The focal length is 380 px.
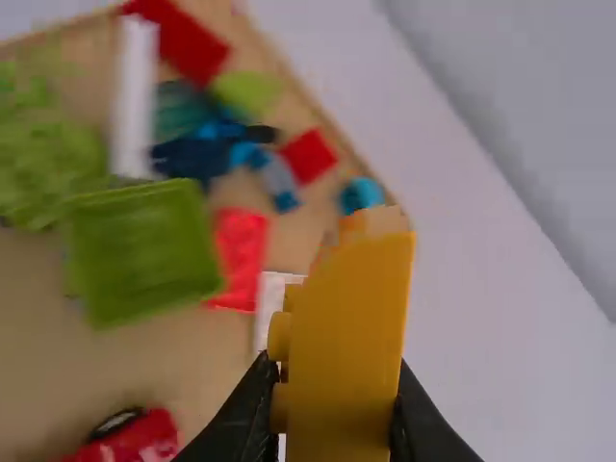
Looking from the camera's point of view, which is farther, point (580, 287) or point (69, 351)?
point (580, 287)

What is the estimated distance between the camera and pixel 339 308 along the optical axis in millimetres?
67

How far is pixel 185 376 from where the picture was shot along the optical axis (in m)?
0.217

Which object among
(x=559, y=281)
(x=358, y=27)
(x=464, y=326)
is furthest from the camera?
(x=559, y=281)

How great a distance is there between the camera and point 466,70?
379mm

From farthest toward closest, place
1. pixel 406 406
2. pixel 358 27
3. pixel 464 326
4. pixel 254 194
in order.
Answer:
1. pixel 358 27
2. pixel 464 326
3. pixel 254 194
4. pixel 406 406

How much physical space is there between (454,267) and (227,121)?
0.227 m

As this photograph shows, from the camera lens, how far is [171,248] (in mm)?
200

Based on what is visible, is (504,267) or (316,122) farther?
(504,267)

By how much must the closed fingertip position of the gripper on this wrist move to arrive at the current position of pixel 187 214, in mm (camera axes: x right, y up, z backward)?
(-69, 45, -103)

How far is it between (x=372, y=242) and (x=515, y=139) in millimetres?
391

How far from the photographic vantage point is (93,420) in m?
0.193

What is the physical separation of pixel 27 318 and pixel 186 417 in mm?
99

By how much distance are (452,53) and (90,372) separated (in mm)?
406

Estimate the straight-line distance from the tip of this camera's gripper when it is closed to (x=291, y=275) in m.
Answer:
0.156

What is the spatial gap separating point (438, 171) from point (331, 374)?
320mm

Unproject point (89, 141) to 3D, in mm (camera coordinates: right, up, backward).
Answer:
(-120, 50, -197)

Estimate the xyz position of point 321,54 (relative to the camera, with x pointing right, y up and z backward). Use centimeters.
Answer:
(0.5, 15.7, -32.5)

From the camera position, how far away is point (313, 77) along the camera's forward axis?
0.315m

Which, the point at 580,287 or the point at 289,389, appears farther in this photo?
the point at 580,287

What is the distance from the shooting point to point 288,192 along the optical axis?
0.257 metres

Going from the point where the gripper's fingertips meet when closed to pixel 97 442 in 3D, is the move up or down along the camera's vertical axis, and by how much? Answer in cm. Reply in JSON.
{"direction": "down", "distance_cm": 6.3}

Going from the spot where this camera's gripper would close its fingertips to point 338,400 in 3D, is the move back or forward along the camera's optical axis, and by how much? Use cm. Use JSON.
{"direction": "back", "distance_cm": 2.7}

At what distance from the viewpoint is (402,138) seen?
13.54 inches

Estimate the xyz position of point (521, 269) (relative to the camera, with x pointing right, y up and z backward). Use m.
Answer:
(0.205, -0.034, -0.374)

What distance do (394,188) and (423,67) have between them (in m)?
0.162

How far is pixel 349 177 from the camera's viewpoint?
30.3cm
